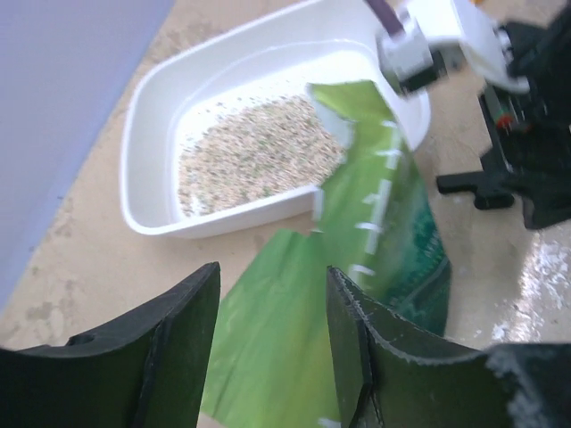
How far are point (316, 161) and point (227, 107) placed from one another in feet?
0.614

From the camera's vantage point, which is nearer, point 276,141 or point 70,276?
point 276,141

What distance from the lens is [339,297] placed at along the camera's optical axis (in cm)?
11.1

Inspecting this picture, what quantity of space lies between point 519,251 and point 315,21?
368mm

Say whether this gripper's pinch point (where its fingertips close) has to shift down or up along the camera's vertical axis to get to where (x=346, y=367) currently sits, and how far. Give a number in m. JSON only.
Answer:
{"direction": "down", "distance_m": 0.018}

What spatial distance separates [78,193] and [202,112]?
0.243 m

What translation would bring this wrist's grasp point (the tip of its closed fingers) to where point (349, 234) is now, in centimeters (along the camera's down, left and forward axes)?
(-1.5, -3.9, 3.8)

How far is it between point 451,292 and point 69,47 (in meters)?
0.667

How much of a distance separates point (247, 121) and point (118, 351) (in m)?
0.444

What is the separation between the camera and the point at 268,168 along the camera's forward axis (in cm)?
44.0

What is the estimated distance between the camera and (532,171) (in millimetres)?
181

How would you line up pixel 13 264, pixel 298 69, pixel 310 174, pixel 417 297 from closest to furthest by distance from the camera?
1. pixel 417 297
2. pixel 310 174
3. pixel 298 69
4. pixel 13 264

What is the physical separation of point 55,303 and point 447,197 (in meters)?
0.527

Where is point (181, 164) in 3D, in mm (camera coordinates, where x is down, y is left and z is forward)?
(-76, 159, 503)

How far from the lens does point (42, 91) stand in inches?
21.24

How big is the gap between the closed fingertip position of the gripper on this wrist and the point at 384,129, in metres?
0.106

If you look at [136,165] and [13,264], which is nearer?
[136,165]

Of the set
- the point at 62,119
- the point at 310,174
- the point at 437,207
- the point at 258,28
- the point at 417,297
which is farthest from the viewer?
the point at 62,119

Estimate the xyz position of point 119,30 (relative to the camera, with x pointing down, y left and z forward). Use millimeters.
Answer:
(-344, 317, 636)

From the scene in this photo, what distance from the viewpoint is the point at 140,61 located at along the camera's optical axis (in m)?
0.656

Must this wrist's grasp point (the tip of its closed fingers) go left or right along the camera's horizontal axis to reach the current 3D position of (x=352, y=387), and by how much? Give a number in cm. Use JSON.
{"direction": "right", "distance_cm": 2.4}

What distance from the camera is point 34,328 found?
0.474m

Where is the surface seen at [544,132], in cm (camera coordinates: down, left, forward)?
(-4.7, -14.1, 19.1)

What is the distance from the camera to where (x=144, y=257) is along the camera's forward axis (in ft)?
1.521

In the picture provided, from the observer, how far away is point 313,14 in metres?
0.449

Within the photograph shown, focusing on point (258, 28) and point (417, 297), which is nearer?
point (417, 297)

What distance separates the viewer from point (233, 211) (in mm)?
347
